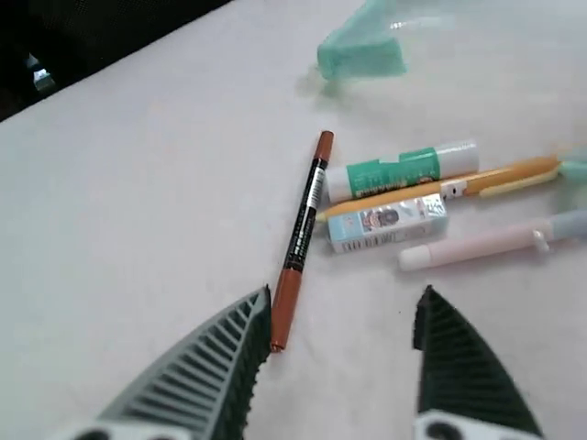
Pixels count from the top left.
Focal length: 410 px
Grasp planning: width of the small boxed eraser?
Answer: 2.1 centimeters.
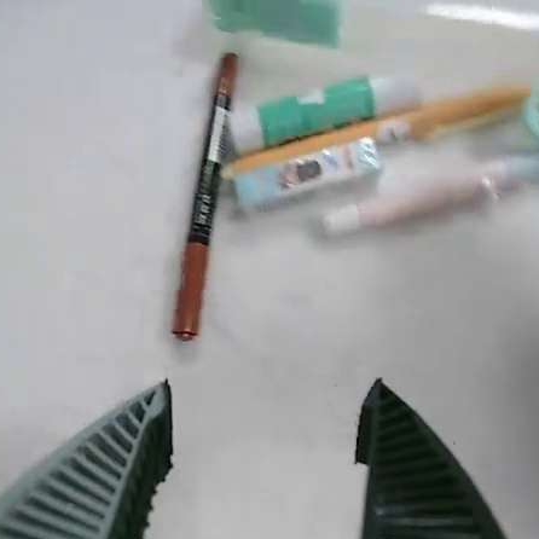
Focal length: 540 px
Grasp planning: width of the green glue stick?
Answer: 1.8 centimeters.
